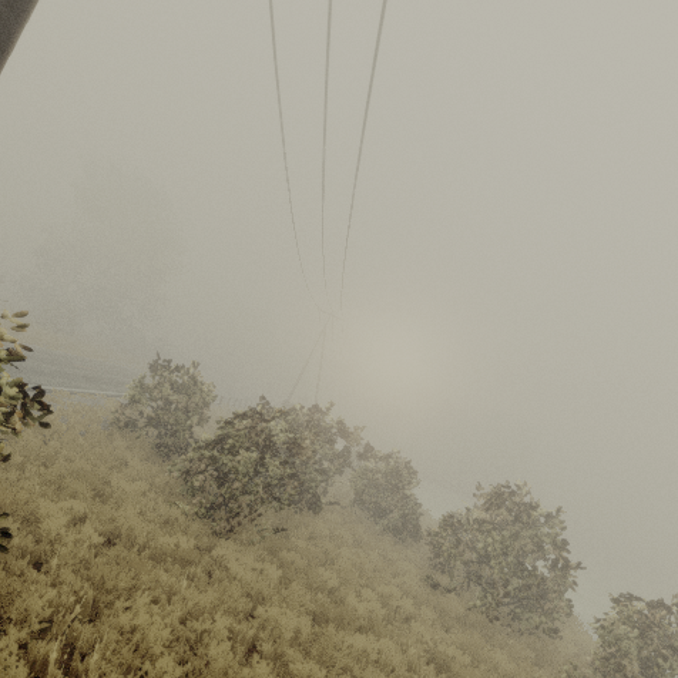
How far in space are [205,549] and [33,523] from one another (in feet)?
11.2

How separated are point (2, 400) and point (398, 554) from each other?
12.3 m

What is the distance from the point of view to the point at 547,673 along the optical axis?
10.1 meters

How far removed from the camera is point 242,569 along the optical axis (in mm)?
7801

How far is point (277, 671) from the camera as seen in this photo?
577 cm

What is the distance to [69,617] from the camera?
4902 millimetres

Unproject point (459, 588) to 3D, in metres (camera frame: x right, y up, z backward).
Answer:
(3.43, -7.37, -13.30)

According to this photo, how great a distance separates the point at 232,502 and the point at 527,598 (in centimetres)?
807

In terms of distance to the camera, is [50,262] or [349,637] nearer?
[349,637]

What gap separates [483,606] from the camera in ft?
40.7

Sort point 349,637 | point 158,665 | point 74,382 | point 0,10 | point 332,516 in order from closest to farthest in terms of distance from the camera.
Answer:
point 0,10 → point 158,665 → point 349,637 → point 332,516 → point 74,382

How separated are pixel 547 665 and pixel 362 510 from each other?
8.42m

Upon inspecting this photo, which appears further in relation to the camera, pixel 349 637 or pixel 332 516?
pixel 332 516

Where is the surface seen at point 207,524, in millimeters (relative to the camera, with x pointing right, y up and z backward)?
(-3034, -4266, -9865)

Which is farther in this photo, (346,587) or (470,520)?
(470,520)

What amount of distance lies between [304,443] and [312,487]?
3628 mm

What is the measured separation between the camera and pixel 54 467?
801 cm

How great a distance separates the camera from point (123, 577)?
5785 millimetres

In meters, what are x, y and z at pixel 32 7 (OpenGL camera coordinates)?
(-2.49, 2.65, -3.60)

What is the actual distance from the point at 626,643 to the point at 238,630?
842 cm

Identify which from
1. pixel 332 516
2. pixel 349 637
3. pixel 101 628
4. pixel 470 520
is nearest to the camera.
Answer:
pixel 101 628
